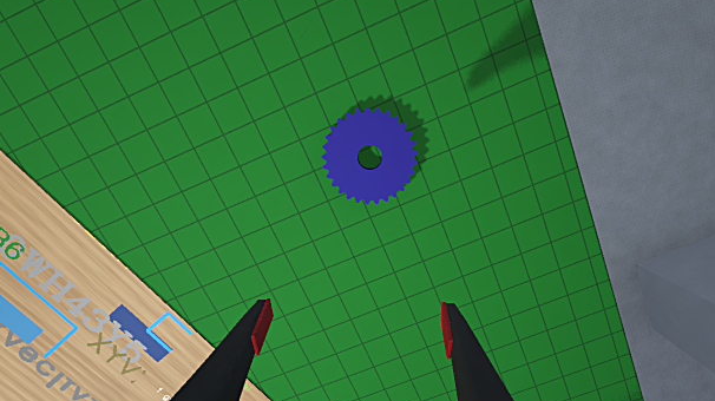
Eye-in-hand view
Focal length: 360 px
Q: Which direction and how far sideways to align the fingertips with point (x=51, y=278), in mm?
A: Left 219 millimetres
Q: How far are the gripper fingertips from the gear, in mm?
A: About 119 millimetres
Q: Give the along-axis distance from the fingertip plane to point (x=497, y=315). Give it in mm.
A: About 93 millimetres
Q: Are my fingertips within 400 millimetres of point (x=8, y=225)? Write 1 for yes and 0 for no.
A: 1
Q: Point (x=497, y=315), left or right of the fingertips, and how much, in mm?
A: Right 91 millimetres
Q: Before grasping, in my camera's picture, do I need to go up or down to point straight at point (x=497, y=315)?
A: Down
